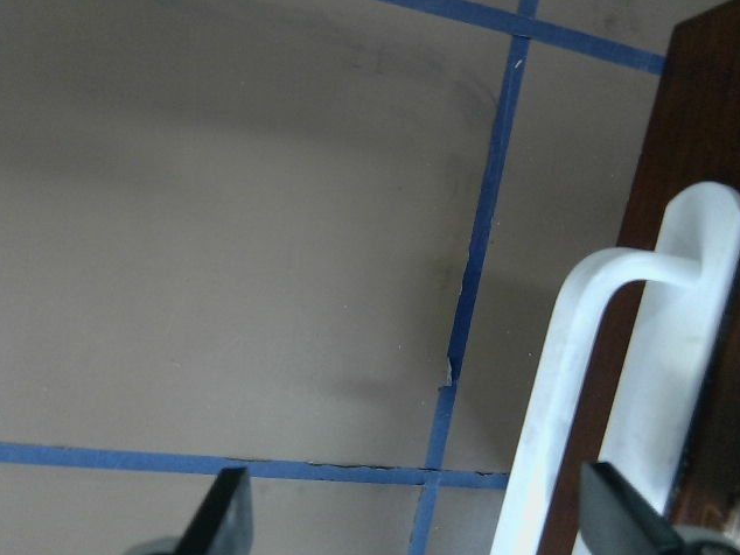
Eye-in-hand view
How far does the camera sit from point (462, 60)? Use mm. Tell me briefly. The distance between the lens and point (462, 60) is 265 mm.
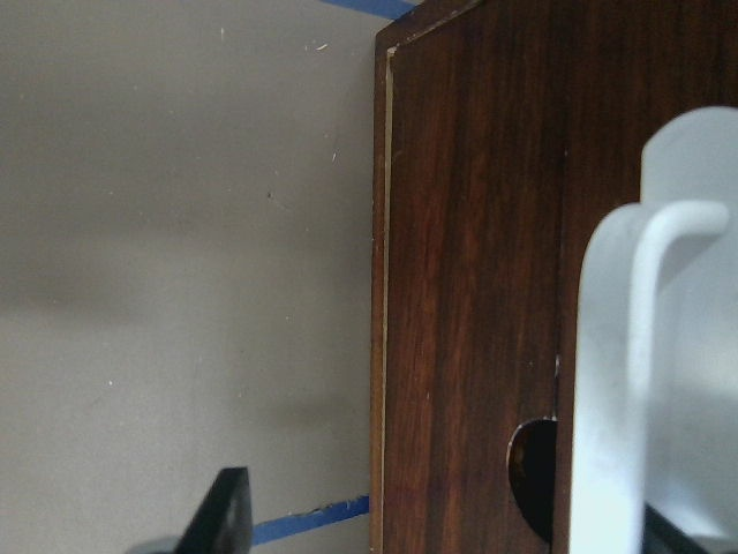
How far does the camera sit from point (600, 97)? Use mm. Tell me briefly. The distance between the lens and point (600, 97) is 151 mm.
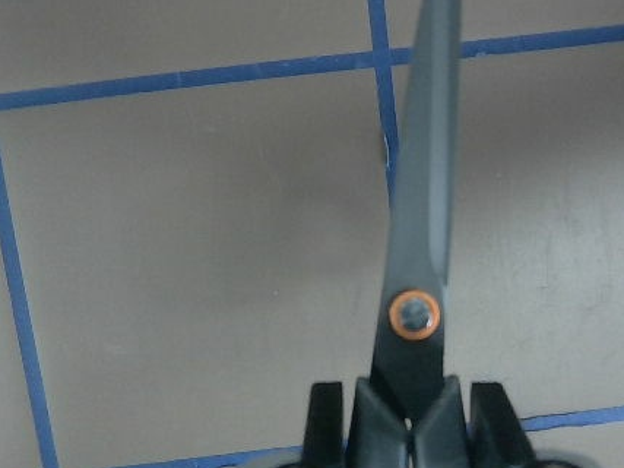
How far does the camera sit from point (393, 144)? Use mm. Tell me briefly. The distance between the lens and point (393, 144) is 413 mm.
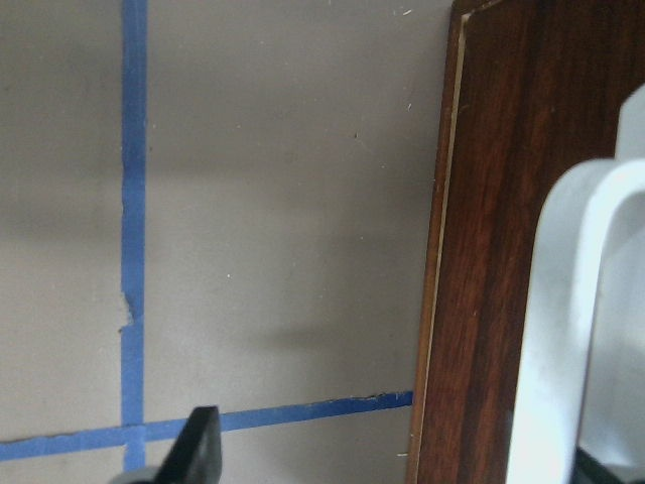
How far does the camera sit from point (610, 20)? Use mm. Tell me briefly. The distance between the lens and point (610, 20) is 172 mm.
